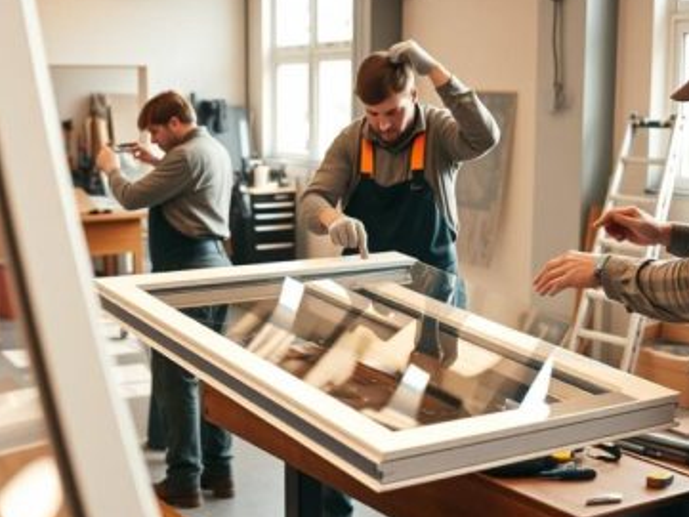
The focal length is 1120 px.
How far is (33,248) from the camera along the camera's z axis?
1.45 feet

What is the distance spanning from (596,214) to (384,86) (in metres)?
3.37

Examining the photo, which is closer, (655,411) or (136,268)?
(655,411)

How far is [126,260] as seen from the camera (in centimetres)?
888

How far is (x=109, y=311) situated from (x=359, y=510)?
181 cm

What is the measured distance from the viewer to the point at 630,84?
630 centimetres

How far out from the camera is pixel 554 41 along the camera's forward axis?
649 cm

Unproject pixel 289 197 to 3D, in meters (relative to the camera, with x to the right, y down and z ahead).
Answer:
(-0.49, -0.54, 9.90)

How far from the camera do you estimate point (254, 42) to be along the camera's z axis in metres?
11.2

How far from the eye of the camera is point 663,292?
81.0 inches

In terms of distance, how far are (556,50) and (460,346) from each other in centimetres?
437

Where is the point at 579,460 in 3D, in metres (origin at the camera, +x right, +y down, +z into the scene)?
(0.48, 0.41, 2.29)

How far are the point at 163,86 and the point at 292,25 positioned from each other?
4.67 ft

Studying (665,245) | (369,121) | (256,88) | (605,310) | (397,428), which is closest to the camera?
(397,428)

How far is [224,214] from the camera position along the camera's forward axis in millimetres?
4568

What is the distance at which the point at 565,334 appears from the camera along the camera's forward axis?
2.53 m

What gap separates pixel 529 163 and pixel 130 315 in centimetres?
468

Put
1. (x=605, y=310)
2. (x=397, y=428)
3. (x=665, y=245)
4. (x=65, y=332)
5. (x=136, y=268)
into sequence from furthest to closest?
(x=136, y=268) > (x=605, y=310) > (x=665, y=245) > (x=397, y=428) > (x=65, y=332)

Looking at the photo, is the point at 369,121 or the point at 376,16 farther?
the point at 376,16

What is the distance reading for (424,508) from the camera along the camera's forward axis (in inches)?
94.2

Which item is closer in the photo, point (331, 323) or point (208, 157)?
point (331, 323)

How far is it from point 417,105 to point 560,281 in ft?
4.91

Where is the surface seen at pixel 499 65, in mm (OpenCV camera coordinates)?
(1008, -1258, 7279)
